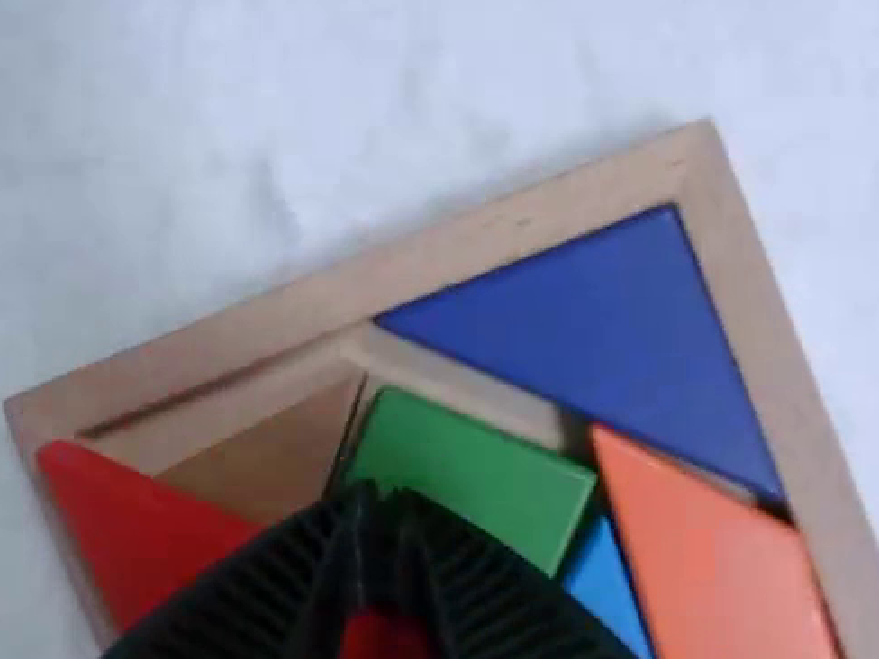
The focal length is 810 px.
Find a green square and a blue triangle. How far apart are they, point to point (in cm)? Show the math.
Green square: at (471, 467), depth ≈ 13.3 cm
Blue triangle: at (579, 323), depth ≈ 12.9 cm
Offset across the image ≈ 2.9 cm
Depth offset = 13.3 − 12.9 = 0.4 cm
Distance = √(offset across the image² + depth offset²) = √(2.9² + 0.4²) = 2.9 cm
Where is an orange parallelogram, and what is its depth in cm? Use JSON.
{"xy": [714, 575], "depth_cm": 13.0}
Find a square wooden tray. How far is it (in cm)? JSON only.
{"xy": [507, 224], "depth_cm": 13.0}
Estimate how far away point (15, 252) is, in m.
0.144
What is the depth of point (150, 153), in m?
0.141
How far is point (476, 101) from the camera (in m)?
0.135
